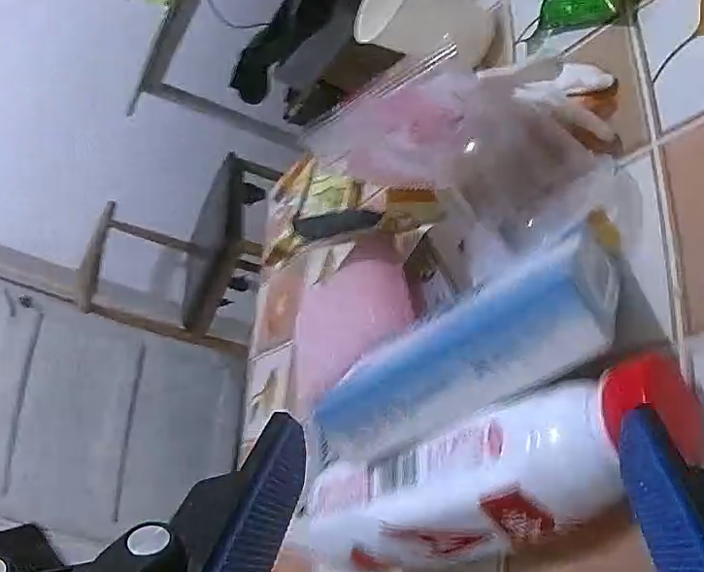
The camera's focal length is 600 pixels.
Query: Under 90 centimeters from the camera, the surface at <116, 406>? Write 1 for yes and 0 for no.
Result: 0
